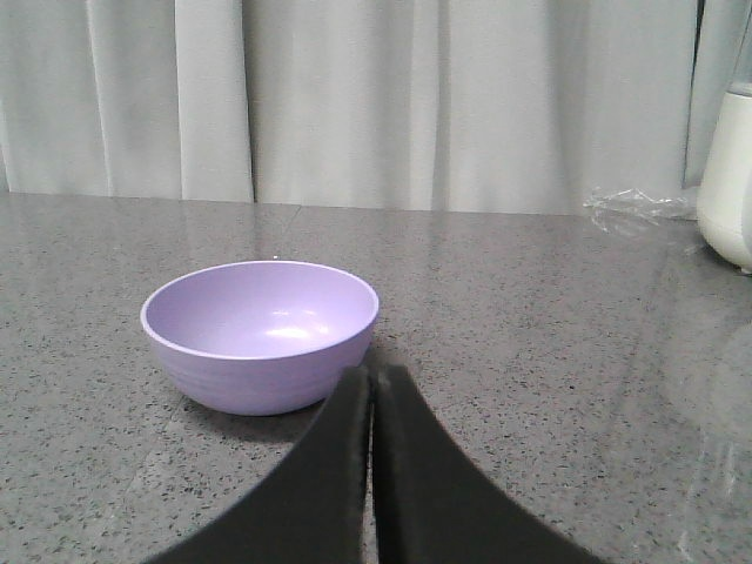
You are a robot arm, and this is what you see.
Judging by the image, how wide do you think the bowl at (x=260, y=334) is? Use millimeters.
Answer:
Roughly 113 mm.
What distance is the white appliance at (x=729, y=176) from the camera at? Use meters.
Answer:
Roughly 0.549 m.
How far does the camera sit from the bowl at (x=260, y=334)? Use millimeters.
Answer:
Roughly 383 mm.
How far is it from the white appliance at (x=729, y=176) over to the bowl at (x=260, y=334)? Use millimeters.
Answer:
Roughly 455 mm.
